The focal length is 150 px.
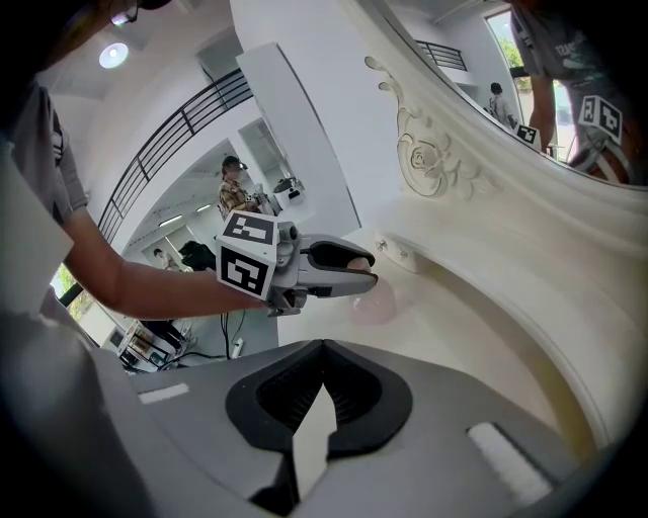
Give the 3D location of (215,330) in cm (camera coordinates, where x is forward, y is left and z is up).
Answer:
(176.6, 154.3, -97.5)

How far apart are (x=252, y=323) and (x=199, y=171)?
3.495 m

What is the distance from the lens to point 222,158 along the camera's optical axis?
8.846 ft

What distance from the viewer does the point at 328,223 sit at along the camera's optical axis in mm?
1036

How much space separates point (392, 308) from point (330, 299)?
138mm

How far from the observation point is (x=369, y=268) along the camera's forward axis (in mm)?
214

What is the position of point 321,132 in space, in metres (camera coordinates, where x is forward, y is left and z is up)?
(0.734, 0.022, 0.750)

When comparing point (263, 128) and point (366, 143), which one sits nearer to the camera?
point (366, 143)

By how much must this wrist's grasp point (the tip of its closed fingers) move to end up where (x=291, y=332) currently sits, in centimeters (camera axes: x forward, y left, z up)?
(20.6, 6.8, -10.3)

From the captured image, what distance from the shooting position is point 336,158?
826mm

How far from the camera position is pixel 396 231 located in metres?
0.270

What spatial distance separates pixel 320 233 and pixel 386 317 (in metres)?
0.879

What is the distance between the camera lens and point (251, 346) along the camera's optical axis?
1335 mm

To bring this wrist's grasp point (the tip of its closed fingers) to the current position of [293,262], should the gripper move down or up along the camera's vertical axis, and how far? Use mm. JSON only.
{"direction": "up", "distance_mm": 51}

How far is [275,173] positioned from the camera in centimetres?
395.0

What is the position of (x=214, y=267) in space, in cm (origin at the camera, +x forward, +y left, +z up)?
(219.3, 182.5, -11.0)

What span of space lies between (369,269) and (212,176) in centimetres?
477.5

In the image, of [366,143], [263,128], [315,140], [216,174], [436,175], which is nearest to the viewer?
[436,175]

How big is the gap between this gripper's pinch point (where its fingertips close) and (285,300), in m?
0.095

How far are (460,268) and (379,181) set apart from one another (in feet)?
1.346

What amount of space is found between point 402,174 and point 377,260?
0.215 m

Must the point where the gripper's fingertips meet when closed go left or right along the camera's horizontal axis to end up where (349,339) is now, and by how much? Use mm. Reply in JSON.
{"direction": "right", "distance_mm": 50}

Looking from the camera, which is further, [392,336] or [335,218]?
[335,218]

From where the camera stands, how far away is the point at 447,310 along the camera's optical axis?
0.673 ft

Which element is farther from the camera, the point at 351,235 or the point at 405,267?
the point at 351,235

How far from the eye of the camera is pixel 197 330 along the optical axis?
75.61 inches

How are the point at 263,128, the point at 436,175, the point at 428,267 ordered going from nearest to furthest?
the point at 436,175 → the point at 428,267 → the point at 263,128
